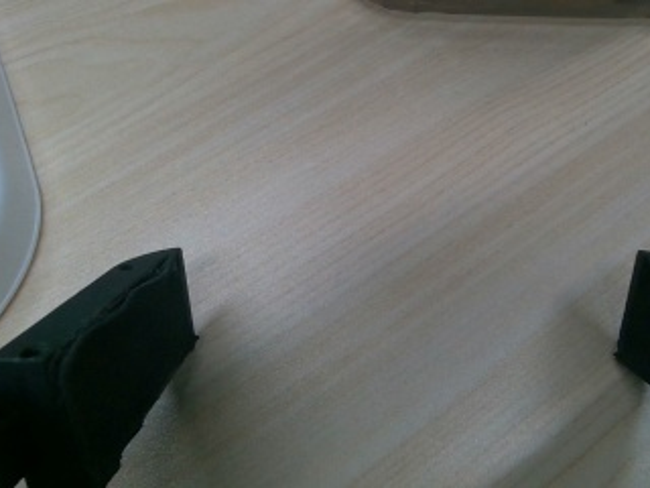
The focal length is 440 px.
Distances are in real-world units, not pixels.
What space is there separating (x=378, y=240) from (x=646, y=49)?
109 millimetres

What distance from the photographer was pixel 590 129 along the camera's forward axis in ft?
0.39

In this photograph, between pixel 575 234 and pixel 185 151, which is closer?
pixel 575 234

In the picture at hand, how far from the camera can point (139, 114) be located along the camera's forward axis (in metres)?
0.14

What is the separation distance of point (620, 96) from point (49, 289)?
0.540 feet

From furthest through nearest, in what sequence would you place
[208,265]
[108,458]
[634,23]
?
1. [634,23]
2. [208,265]
3. [108,458]

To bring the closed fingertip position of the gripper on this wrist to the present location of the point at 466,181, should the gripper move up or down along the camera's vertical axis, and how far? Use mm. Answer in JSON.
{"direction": "up", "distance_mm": 24}

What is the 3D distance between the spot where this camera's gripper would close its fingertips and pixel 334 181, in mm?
31

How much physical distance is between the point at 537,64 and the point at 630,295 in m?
0.09

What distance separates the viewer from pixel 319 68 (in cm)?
13.7

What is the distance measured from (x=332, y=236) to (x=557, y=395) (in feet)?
0.21

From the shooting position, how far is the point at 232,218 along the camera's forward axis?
0.12 meters

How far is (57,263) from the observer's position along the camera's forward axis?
0.12 metres

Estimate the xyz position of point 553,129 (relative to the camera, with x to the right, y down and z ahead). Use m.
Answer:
(0.065, -0.033, 0.120)

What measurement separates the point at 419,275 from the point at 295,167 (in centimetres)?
4.5

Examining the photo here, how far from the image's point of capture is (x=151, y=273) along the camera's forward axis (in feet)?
0.26

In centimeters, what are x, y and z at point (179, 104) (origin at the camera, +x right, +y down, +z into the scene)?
(-4.3, -4.1, 13.5)

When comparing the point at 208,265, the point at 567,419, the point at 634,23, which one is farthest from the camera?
the point at 634,23

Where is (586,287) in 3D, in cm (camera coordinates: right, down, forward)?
(6.3, 1.1, 10.0)

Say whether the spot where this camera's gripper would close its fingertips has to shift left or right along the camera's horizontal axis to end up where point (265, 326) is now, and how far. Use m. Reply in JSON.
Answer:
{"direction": "left", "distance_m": 0.034}

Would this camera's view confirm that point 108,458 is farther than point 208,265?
No

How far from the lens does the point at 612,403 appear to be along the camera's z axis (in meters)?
0.09

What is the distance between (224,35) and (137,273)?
3.92 inches

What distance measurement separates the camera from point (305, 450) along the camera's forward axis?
93mm

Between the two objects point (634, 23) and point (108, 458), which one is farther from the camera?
point (634, 23)

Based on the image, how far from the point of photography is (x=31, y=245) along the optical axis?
4.67 inches

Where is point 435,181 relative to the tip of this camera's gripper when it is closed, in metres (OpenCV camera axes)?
(0.010, -0.024, 0.004)
